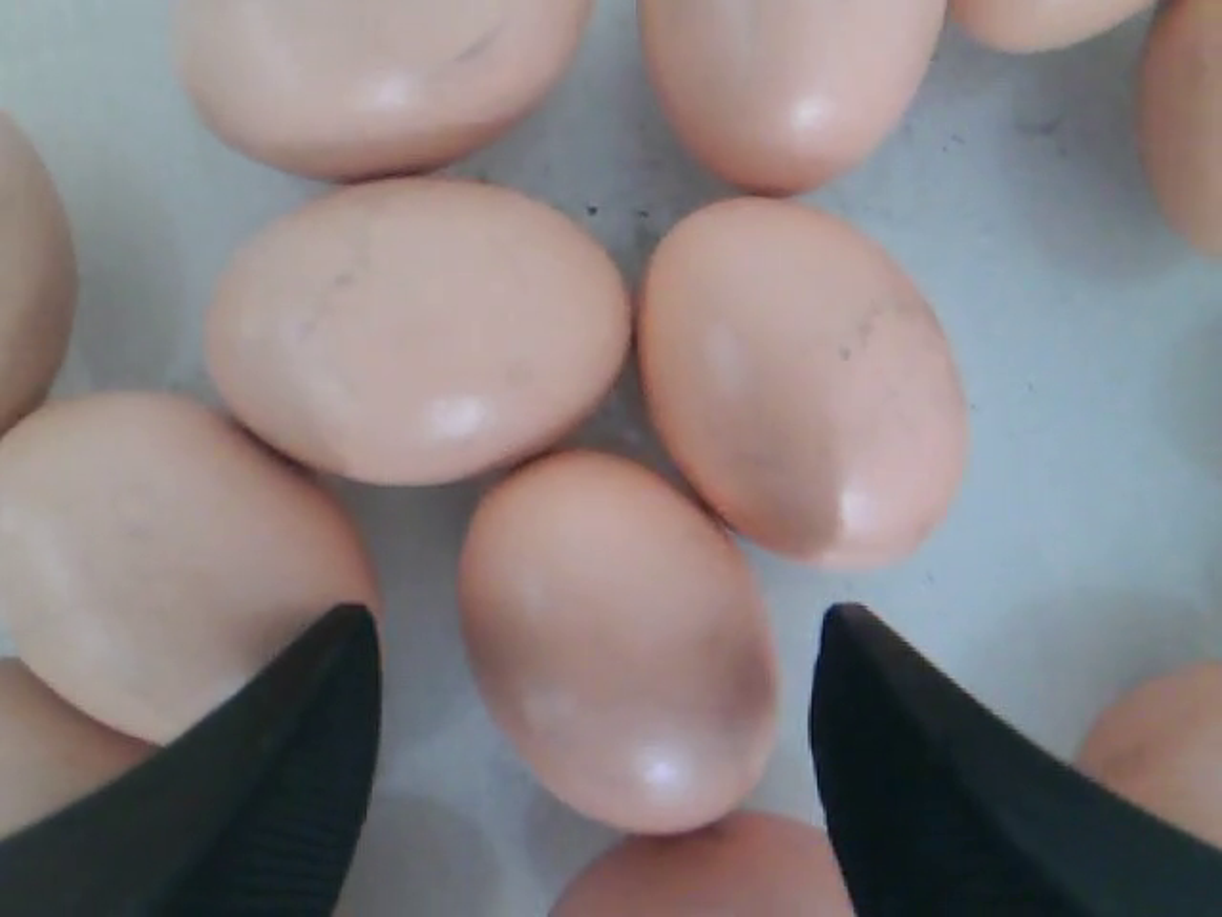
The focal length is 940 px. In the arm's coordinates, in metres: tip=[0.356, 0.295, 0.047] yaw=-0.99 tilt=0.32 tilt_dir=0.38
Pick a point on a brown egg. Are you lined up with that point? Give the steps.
Brown egg: pixel (617, 621)
Going straight down, the gripper lands at: (602, 662)
Error right in the image ≈ 0.002 m
Error up in the image ≈ 0.005 m
Image right, in the arm's axes = (cos(yaw), sin(yaw)) = (cos(-0.99), sin(-0.99)) = (0.549, -0.836)
Image up, in the arm's axes = (-sin(yaw), cos(yaw)) = (0.836, 0.549)
Move = error right · image right + error up · image up = 0.002 · (0.549, -0.836) + 0.005 · (0.836, 0.549) = (0.005, 0.001) m
Target = tip + move = (0.356, 0.295) + (0.005, 0.001) = (0.361, 0.296) m
Length of the move = √(0.005² + 0.001²) = 0.005 m
Lined up (within 0.02 m)? 0.005 < 0.02, so yes
